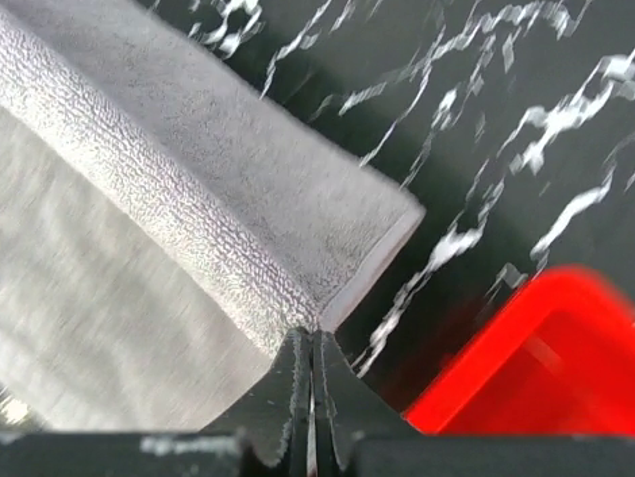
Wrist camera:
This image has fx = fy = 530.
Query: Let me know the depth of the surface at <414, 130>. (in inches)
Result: Its depth is about 12.0 in.
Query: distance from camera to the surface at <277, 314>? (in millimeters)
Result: I'd say 154 mm.
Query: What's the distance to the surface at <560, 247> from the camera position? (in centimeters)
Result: 28.8 cm.
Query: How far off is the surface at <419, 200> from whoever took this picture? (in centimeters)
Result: 29.7 cm.
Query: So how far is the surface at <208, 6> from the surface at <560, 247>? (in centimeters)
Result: Approximately 24.7 cm.
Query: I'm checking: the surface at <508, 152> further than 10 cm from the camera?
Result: yes
